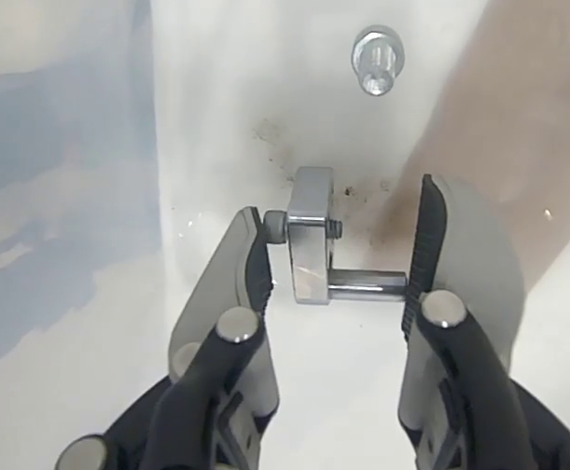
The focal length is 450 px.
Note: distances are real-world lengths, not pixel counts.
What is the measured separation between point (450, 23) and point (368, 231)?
0.223 ft

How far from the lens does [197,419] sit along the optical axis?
0.240 ft

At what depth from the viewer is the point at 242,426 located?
0.270 ft

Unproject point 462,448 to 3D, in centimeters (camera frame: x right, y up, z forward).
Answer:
(2.7, -3.3, 6.6)

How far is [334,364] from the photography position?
19.8 centimetres

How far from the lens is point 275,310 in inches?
6.99

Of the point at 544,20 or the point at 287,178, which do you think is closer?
the point at 544,20

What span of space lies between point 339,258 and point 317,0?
84 millimetres

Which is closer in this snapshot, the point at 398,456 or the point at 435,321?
the point at 435,321

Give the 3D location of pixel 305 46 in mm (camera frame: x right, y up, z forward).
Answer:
(6, 47, 108)

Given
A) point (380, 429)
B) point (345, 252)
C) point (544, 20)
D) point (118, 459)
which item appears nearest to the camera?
point (118, 459)

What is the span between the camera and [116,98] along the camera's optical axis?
4.74 inches

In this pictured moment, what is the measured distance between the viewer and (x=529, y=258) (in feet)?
0.479

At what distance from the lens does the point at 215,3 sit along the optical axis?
0.104 m

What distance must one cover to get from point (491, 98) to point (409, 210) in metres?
0.042

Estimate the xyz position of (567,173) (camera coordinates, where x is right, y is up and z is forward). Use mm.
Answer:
(84, 18, 123)

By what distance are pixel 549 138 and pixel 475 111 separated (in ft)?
0.078

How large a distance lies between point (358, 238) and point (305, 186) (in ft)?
0.107

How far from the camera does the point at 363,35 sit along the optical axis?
10.4 centimetres

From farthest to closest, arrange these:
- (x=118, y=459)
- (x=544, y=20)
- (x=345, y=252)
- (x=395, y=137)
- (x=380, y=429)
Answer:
(x=380, y=429) → (x=345, y=252) → (x=395, y=137) → (x=544, y=20) → (x=118, y=459)

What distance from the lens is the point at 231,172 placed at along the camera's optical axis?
0.135 metres

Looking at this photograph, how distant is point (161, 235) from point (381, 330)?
3.64 inches

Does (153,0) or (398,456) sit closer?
(153,0)
